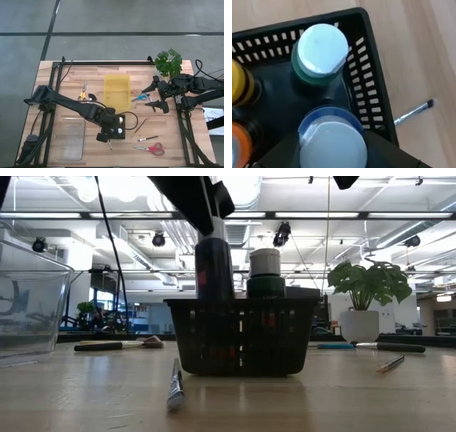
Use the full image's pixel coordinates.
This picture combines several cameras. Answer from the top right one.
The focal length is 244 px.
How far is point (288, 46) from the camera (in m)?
0.205
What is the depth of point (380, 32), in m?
0.232
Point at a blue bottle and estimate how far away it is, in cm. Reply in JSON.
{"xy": [331, 148], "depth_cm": 9.2}
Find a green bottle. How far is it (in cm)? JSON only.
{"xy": [320, 55], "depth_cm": 12.6}
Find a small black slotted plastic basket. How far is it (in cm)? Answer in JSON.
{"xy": [367, 111], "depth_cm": 20.0}
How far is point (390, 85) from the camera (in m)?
0.230
